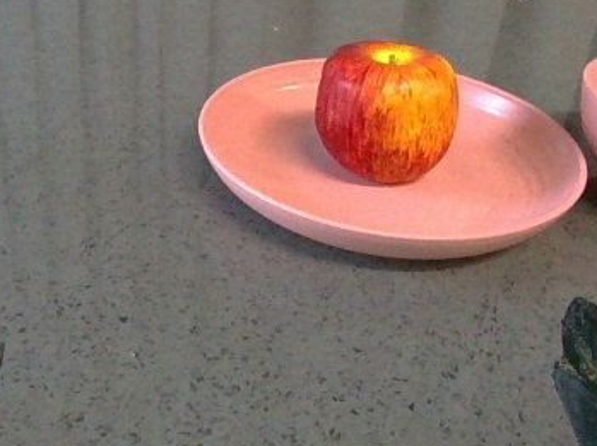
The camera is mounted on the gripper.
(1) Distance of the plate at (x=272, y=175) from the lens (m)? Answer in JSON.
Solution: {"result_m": 0.355}
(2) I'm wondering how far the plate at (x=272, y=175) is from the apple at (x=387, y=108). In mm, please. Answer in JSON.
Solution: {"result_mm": 70}
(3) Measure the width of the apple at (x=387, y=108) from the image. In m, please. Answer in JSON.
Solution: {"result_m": 0.068}
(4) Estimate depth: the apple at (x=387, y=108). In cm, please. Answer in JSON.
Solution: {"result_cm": 31.6}
